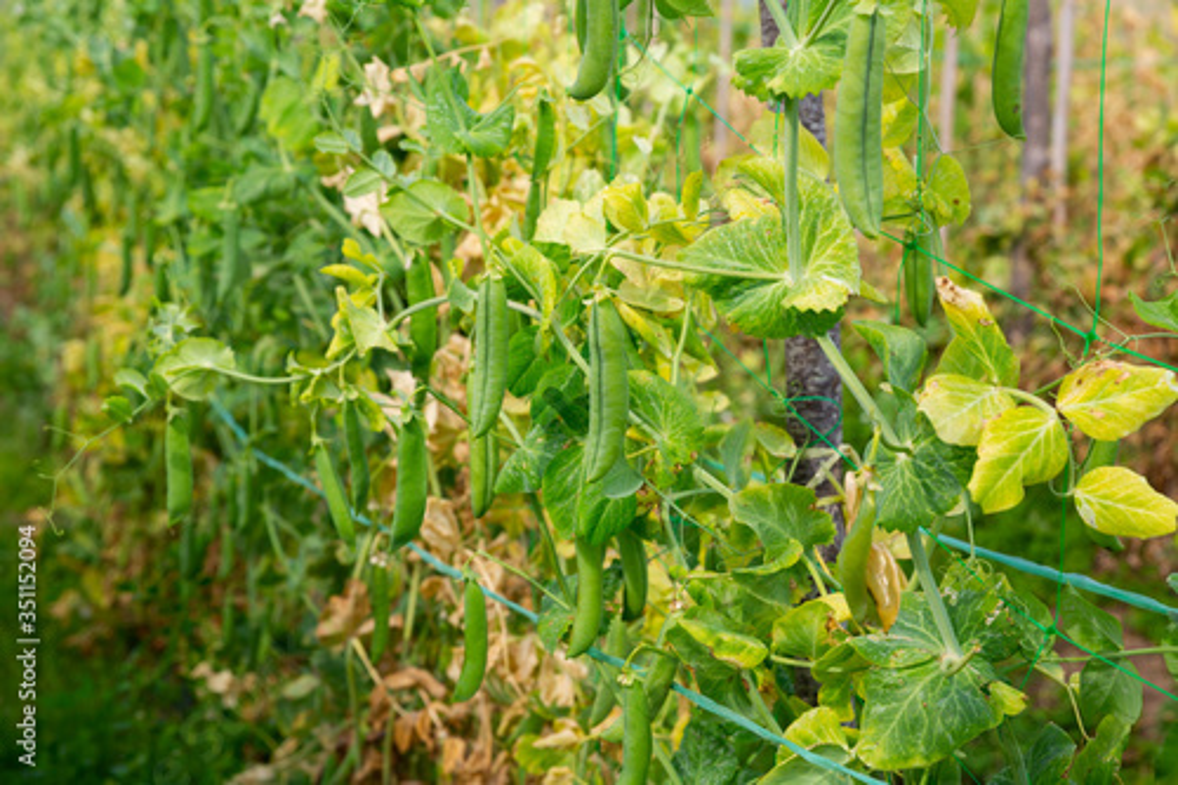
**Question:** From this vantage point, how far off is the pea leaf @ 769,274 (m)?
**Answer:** 0.685 m

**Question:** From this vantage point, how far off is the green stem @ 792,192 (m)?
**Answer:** 0.653 m

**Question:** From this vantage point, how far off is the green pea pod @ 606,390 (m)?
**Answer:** 0.679 m

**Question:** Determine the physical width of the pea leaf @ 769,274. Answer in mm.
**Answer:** 51 mm

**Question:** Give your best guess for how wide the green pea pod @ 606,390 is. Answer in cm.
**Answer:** 1.6 cm

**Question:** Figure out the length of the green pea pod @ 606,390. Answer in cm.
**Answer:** 7.3 cm

